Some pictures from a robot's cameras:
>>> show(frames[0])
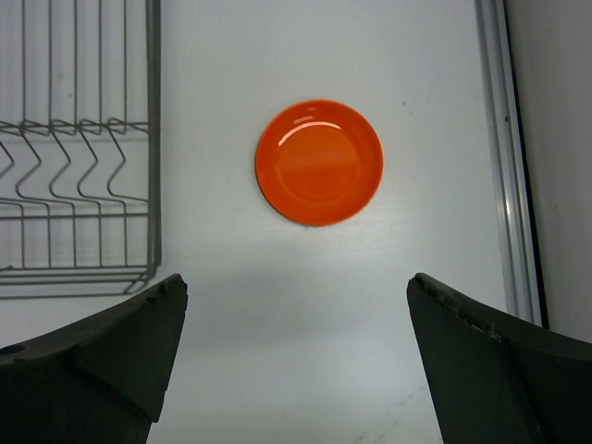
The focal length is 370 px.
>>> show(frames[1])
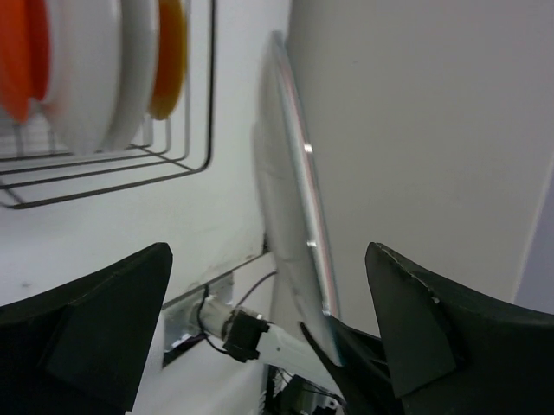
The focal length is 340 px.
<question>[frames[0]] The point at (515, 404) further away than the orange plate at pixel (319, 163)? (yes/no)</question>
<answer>no</answer>
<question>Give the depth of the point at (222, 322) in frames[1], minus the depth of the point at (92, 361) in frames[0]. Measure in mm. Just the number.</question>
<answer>552</answer>
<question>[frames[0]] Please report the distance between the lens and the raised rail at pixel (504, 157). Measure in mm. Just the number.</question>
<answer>479</answer>
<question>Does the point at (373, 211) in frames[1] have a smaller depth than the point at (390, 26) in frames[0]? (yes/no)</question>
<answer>no</answer>
